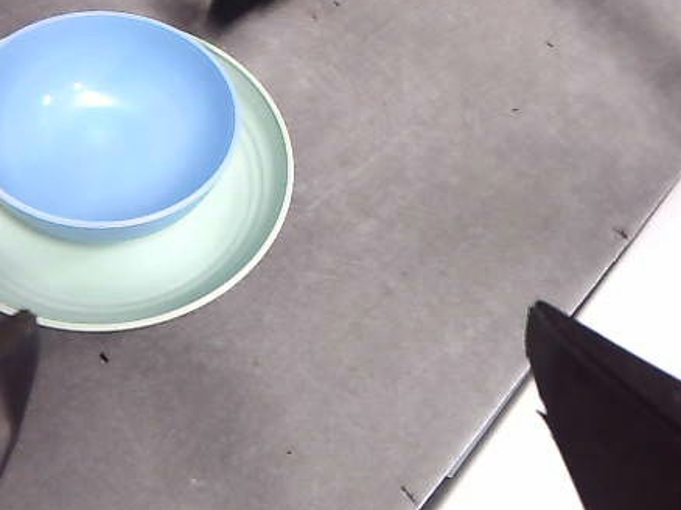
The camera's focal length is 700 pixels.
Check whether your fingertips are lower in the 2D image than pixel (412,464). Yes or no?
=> No.
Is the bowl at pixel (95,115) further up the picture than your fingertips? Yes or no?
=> Yes.
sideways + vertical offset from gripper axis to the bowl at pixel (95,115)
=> 0.108 m to the left; 0.047 m down.
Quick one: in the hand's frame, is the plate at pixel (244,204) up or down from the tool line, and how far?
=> 0.086 m down.
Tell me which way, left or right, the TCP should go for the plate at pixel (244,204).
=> Left.
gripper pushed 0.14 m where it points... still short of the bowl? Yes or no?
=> Yes.
